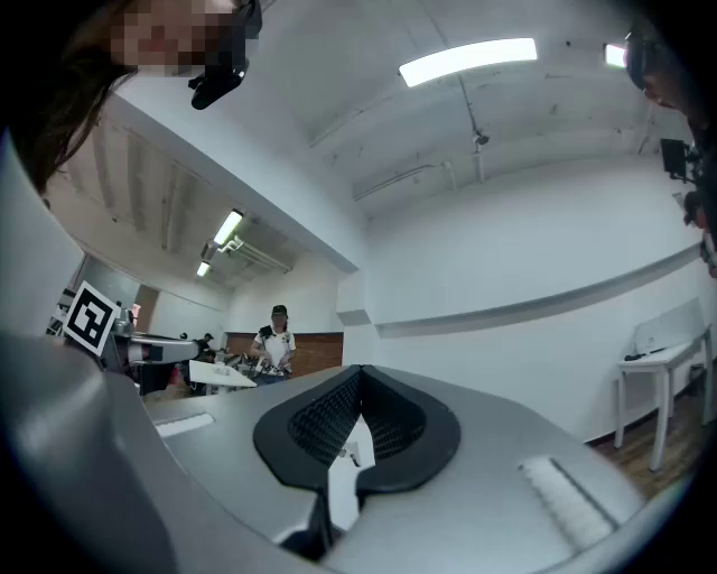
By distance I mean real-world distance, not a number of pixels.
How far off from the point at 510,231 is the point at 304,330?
9.773ft

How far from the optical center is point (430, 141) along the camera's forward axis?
61.90 inches

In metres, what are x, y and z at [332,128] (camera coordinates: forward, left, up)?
(1.424, 0.303, 1.672)

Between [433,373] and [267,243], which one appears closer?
[433,373]

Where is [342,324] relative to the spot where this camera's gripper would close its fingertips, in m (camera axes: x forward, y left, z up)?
(2.087, 0.233, -0.482)

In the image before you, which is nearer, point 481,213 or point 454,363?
point 454,363

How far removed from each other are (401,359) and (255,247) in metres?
3.51

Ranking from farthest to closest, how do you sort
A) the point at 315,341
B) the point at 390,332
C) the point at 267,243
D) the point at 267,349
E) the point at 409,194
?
the point at 267,243 → the point at 315,341 → the point at 409,194 → the point at 390,332 → the point at 267,349

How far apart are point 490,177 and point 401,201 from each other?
123.2 centimetres

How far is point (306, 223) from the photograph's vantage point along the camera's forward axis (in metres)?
1.43

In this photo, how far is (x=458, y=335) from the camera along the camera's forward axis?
1.45 metres

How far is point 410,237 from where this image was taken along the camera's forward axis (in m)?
2.01

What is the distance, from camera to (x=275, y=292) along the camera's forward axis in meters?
3.58

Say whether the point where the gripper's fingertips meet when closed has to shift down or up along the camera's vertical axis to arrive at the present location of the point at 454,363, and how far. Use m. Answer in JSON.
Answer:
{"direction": "down", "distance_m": 0.692}

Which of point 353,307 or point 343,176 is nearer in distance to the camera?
point 353,307

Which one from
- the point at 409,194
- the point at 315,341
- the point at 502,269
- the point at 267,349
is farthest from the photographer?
the point at 315,341

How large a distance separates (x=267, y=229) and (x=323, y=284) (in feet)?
4.92

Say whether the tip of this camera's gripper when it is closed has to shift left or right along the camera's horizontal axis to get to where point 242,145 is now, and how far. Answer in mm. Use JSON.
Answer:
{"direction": "left", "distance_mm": 923}

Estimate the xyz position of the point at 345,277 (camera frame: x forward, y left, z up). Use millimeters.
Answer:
(2140, 188, 85)

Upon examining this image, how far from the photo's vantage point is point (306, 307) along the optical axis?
8.998ft

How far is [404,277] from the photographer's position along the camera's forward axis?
1853 millimetres

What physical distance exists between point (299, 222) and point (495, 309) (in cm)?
190.5

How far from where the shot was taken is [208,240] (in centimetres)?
270.9

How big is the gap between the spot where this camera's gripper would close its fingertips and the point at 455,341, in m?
1.70

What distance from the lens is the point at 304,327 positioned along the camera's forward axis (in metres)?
2.59

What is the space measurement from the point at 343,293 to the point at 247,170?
5.154ft

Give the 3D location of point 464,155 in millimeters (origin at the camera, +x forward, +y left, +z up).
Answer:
(1451, -1168, 1449)
